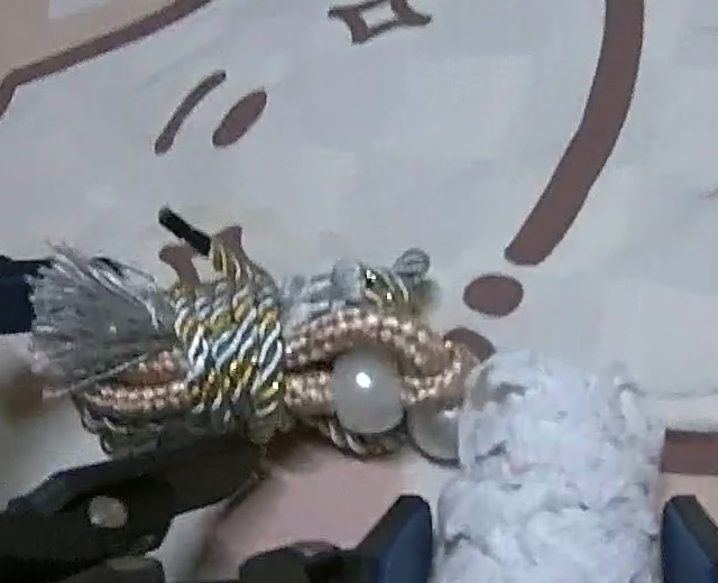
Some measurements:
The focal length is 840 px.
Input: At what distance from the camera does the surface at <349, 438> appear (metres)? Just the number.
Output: 0.185
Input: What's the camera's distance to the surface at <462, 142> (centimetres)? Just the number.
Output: 22.3
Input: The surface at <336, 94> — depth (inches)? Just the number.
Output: 9.7
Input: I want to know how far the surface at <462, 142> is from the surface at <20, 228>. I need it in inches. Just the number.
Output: 5.9
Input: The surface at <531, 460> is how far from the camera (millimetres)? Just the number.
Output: 124
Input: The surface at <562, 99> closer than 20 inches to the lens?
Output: yep
